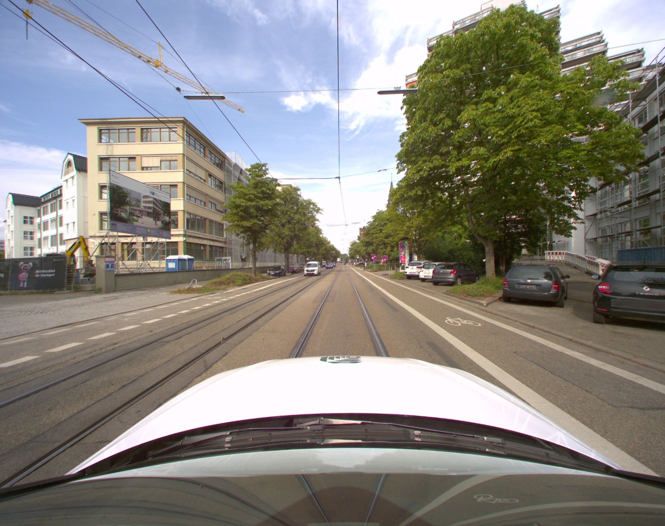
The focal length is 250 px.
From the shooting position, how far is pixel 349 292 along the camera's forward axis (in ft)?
41.9

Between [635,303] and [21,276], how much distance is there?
25327mm

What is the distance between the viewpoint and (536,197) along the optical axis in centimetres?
1455

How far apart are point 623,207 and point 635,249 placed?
10.4 metres

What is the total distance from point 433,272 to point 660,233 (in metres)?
13.5

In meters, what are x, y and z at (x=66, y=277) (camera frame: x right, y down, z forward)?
(-14.52, 0.85, 13.34)

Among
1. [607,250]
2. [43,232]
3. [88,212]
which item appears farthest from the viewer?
[43,232]

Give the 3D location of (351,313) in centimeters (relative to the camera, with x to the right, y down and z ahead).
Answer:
(43, 152, 735)

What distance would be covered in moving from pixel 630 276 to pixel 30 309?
1888 cm

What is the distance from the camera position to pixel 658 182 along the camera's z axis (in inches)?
590

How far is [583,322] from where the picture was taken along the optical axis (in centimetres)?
626

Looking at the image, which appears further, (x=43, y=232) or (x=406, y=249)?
(x=43, y=232)

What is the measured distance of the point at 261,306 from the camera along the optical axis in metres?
8.95

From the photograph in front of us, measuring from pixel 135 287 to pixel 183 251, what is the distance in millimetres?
20771

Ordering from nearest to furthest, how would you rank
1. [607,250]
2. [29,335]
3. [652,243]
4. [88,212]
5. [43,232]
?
[29,335], [652,243], [607,250], [88,212], [43,232]

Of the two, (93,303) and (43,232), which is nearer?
(93,303)

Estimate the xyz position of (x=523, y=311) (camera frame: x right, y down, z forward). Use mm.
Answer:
(5679, 1495, 7588)

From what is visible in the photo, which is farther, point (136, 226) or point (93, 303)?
point (136, 226)

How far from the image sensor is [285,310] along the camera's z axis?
8006mm

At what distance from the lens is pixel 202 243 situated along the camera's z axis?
126 feet

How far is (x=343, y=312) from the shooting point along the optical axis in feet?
24.5

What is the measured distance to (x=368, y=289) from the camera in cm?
1418

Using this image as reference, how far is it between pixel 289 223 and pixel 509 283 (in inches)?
1255
